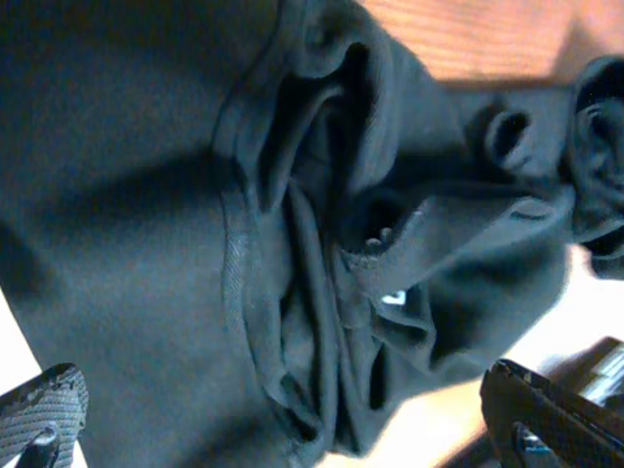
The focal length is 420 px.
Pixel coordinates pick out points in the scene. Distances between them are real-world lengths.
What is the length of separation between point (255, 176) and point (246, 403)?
0.275 feet

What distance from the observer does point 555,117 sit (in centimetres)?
25.2

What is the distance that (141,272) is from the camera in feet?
0.383

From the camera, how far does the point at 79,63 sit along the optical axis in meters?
0.102

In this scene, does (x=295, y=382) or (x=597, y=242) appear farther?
(x=597, y=242)

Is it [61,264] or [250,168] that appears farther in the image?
[250,168]

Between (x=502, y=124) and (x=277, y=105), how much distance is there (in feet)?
0.434

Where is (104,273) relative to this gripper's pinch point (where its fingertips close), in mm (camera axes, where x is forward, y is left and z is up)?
(17, 50, 23)

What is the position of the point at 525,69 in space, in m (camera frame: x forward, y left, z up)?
(0.249, -0.122, 0.095)

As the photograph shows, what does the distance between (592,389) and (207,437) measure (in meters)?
0.461

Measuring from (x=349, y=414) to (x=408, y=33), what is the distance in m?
0.160

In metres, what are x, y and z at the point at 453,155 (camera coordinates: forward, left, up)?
(0.198, -0.064, 0.036)

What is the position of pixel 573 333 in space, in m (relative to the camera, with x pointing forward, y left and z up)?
(0.461, -0.276, -0.105)

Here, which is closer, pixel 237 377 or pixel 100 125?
pixel 100 125

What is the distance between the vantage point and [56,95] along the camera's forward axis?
0.333 ft

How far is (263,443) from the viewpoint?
0.161 meters

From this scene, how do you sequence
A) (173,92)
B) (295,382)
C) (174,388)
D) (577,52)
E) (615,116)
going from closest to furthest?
(173,92) < (174,388) < (295,382) < (615,116) < (577,52)

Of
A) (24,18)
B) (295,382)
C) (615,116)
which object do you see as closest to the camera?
(24,18)

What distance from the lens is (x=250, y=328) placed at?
5.76 inches

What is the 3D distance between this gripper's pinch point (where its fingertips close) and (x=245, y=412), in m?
0.071

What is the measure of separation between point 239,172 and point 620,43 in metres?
0.340

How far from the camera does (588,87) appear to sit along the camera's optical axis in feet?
0.851

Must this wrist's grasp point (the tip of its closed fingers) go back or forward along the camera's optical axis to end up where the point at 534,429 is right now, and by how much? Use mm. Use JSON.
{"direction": "back", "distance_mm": 17}

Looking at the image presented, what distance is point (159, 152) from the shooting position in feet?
0.388

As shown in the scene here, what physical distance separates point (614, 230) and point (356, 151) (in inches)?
8.99

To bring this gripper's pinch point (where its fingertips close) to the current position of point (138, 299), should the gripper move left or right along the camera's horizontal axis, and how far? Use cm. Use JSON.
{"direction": "left", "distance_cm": 4.4}

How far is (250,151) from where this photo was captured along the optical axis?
0.442ft
